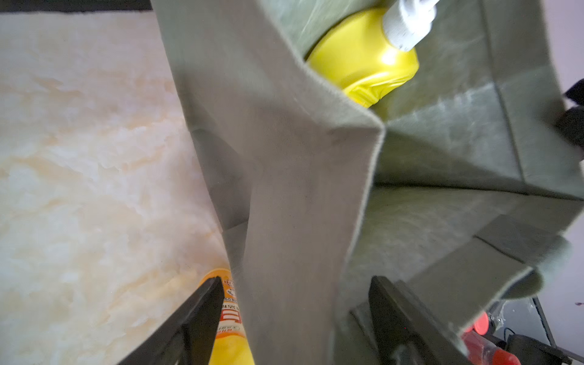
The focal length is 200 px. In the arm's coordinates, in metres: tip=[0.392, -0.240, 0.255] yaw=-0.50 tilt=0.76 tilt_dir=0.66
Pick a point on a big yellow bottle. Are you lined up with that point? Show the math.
Big yellow bottle: pixel (363, 56)
Spot straight below the gripper: (239, 243)
Error right in the picture ≈ 0.077 m
Error up in the picture ≈ 0.165 m
Picture right, in the arm's axes = (cos(yaw), sin(yaw)) = (cos(-0.50), sin(-0.50)) = (0.878, -0.479)
Picture up, in the arm's axes = (-sin(yaw), cos(yaw)) = (0.479, 0.878)
Move = error right × picture right + error up × picture up = 0.077 × (0.878, -0.479) + 0.165 × (0.479, 0.878) = (0.147, 0.108) m
Target = tip + move = (0.392, -0.240) + (0.147, 0.108) = (0.539, -0.132) m
Length of the move = √(0.147² + 0.108²) = 0.182 m
Lined up (within 0.02 m)? 0.182 ≥ 0.02, so no
